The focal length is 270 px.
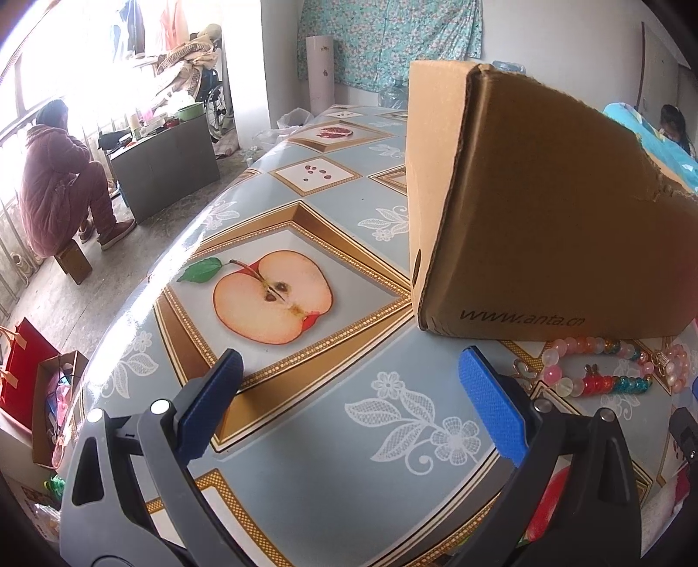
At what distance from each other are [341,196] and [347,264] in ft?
0.27

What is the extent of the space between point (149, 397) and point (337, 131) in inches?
14.83

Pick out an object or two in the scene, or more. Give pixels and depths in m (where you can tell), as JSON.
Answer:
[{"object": "beads", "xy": [610, 370]}, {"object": "box", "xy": [523, 209], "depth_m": 0.069}]

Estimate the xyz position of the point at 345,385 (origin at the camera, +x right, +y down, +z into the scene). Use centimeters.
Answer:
(-0.2, 4.6, 10.9)

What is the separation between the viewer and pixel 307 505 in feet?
0.24

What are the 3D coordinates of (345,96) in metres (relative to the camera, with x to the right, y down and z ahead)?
(-0.040, -1.411, 1.739)

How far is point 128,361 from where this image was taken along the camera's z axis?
0.10 metres

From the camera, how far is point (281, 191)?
0.719 ft

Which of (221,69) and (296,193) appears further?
(221,69)

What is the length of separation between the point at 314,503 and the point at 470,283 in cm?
10.3

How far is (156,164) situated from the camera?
0.96 m

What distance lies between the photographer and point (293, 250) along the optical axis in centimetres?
16.8

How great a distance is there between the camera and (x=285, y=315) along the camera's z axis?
13.4cm

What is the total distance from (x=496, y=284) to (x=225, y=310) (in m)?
0.13

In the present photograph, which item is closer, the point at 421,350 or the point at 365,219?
the point at 421,350

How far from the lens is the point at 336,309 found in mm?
137

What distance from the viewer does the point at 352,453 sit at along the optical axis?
8.8cm

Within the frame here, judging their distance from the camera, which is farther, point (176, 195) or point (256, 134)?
point (256, 134)
